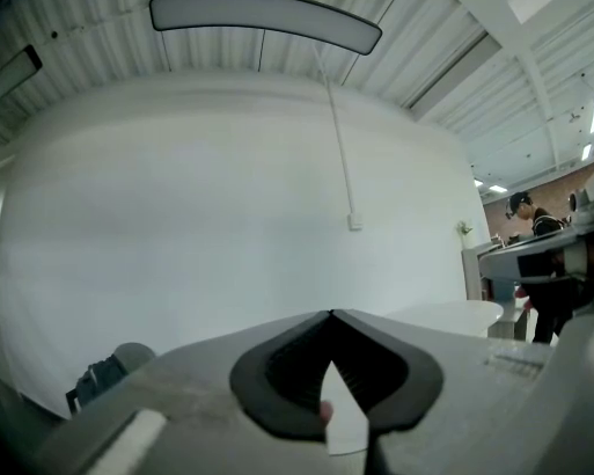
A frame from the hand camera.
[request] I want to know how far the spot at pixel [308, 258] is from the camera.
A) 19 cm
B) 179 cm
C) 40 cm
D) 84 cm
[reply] D) 84 cm
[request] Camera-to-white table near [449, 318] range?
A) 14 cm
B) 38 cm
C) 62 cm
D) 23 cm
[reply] C) 62 cm
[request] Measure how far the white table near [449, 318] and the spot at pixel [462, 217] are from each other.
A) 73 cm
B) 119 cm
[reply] B) 119 cm
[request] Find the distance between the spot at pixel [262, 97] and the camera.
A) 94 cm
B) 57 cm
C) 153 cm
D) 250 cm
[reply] A) 94 cm
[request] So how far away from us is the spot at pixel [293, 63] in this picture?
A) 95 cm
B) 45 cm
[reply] A) 95 cm
